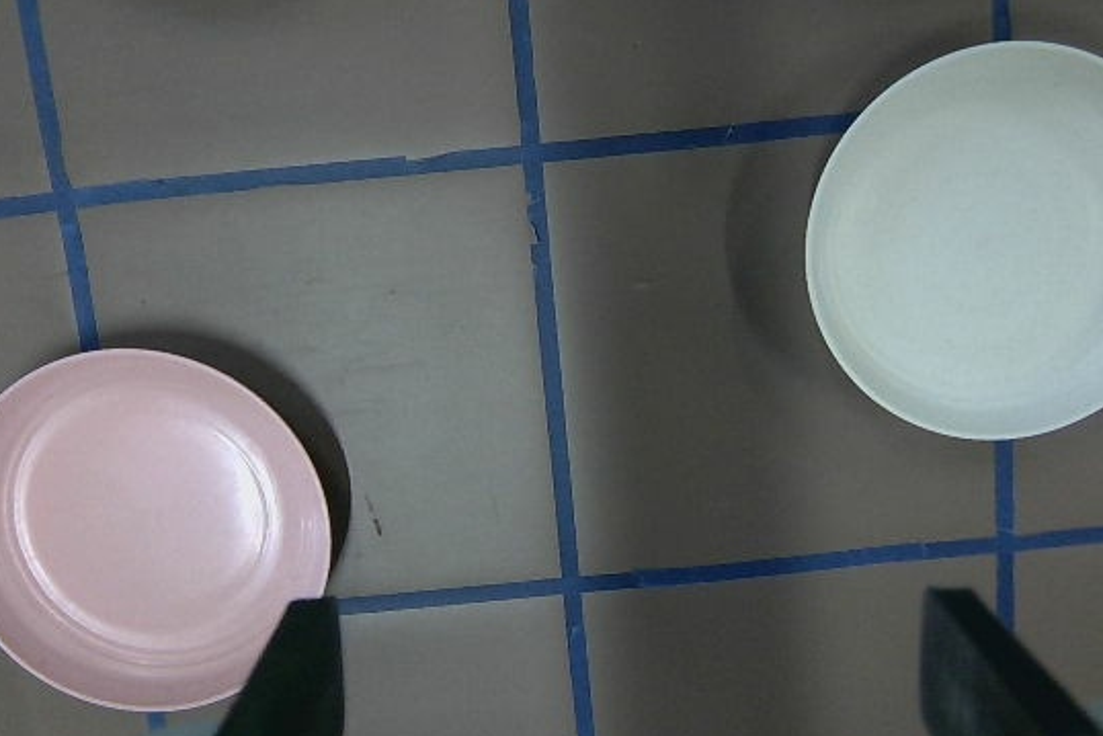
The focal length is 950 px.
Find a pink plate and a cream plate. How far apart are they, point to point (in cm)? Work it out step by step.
Pink plate: at (138, 525), depth ~ 52.6 cm
Cream plate: at (1005, 242), depth ~ 49.2 cm
Gap across the image ~ 49.1 cm
Depth gap = 52.6 - 49.2 = 3.4 cm
Total distance = sqrt(gap across the image**2 + depth gap**2) = sqrt(49.1**2 + 3.4**2) = 49.2 cm
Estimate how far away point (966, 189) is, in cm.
48.7
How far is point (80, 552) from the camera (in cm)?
52.9
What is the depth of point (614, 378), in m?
0.513
